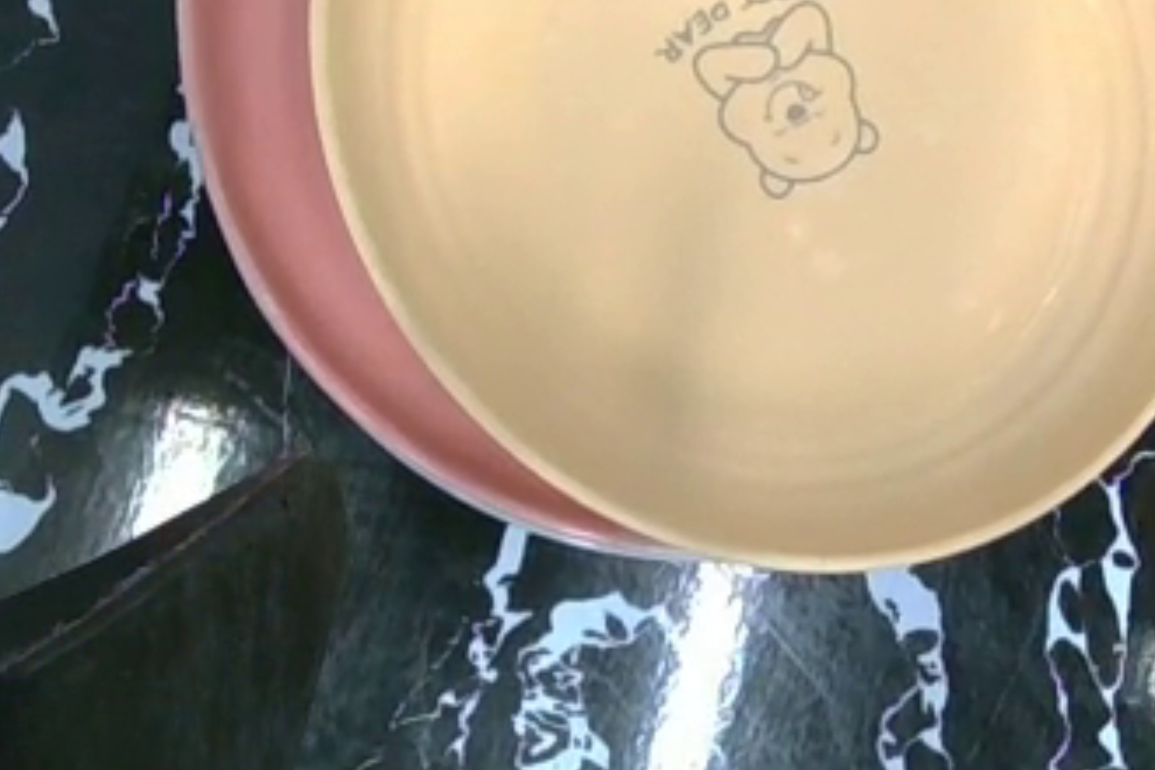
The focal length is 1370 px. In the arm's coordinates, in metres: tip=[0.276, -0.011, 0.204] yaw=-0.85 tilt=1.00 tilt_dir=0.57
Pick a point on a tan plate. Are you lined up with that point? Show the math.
Tan plate: pixel (782, 47)
Going straight down, the gripper lands at: (623, 492)
Error right in the image: about 0.036 m
Error up in the image: about 0.095 m
Image right, in the arm's axes = (cos(yaw), sin(yaw)) = (cos(-0.85), sin(-0.85)) = (0.660, -0.751)
Image up, in the arm's axes = (-sin(yaw), cos(yaw)) = (0.751, 0.660)
Move = error right * image right + error up * image up = 0.036 * (0.660, -0.751) + 0.095 * (0.751, 0.660) = (0.095, 0.036) m
Goal = tip + move = (0.276, -0.011) + (0.095, 0.036) = (0.371, 0.025) m
Length of the move = sqrt(0.095^2 + 0.036^2) = 0.102 m
Lined up (within 0.02 m)? 0.102 >= 0.02, so no
